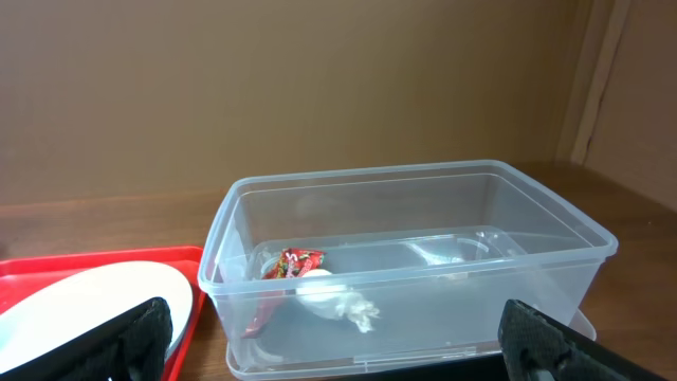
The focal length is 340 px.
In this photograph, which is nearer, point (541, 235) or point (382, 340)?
point (382, 340)

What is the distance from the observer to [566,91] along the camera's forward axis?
612 mm

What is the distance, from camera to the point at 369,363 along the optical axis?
10.78 inches

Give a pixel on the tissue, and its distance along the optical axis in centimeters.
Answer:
[336, 300], 24.2 centimeters

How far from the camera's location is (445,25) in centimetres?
54.1

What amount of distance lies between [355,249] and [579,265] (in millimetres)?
231

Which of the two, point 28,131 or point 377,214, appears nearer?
point 377,214

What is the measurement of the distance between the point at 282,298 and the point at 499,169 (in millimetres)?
291

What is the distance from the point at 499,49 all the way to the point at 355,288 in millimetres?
518

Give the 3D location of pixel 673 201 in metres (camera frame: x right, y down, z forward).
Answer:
(0.497, 0.018, 0.501)

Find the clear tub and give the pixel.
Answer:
[413,266]

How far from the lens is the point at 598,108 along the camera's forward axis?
61.7 cm

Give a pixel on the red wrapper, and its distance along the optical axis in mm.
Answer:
(288, 266), 384 mm

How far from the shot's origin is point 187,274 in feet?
1.295

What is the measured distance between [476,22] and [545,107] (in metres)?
0.210

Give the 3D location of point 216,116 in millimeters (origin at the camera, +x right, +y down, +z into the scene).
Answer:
(-195, -118, 561)

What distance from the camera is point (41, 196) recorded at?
1.915 ft

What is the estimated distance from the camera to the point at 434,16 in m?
0.533

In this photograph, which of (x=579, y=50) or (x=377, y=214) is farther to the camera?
(x=579, y=50)

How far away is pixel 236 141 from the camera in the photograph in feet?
1.908
